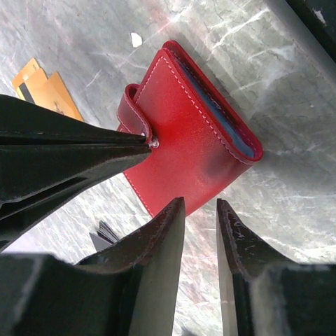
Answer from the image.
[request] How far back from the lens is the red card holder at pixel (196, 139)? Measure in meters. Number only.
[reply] 0.16
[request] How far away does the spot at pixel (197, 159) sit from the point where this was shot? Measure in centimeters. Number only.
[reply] 16
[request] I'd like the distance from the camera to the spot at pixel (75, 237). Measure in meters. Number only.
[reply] 0.46
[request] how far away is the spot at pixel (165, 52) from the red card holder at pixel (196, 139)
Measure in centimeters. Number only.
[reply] 5
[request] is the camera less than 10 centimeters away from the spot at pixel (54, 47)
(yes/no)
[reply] no
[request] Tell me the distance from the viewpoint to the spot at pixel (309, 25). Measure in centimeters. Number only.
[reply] 11
